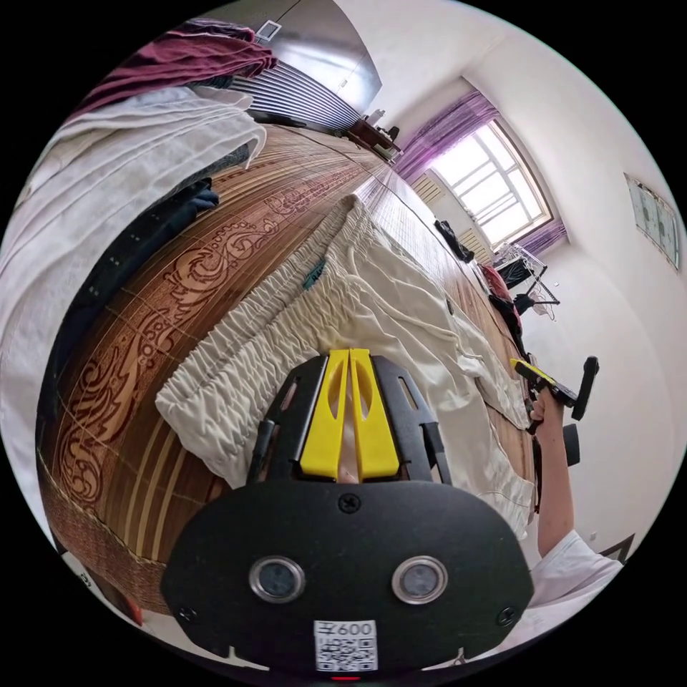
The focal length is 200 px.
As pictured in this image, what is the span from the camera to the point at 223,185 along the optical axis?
0.807ft

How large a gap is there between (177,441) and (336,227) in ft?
1.36

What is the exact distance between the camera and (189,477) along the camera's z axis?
11.5 cm

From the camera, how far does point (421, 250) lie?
0.73m

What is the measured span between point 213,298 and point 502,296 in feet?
7.94

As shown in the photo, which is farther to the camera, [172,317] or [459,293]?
[459,293]

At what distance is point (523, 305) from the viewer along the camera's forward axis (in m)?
2.65

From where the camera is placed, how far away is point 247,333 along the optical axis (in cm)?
18.2

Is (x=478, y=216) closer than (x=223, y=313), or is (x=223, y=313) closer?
(x=223, y=313)

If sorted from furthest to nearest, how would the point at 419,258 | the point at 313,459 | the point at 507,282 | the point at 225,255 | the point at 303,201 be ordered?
the point at 507,282 > the point at 419,258 > the point at 303,201 > the point at 225,255 > the point at 313,459

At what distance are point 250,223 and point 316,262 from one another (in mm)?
122

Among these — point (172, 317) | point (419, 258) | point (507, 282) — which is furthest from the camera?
point (507, 282)

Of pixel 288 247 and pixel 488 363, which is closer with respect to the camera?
pixel 288 247

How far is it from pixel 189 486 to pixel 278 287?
0.22m

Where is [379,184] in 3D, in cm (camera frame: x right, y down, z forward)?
(16.3, -84.1, 81.7)

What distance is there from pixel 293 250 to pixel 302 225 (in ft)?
0.27

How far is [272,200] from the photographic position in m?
0.30

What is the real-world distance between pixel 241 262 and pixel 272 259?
0.151ft

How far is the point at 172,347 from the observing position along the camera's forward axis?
0.14 m

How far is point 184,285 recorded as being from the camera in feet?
0.55

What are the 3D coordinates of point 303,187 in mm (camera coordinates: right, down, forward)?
(-105, -386, 380)

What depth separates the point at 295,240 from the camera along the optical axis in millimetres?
295

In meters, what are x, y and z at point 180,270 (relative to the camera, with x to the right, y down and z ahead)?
(-0.183, -0.089, 0.167)
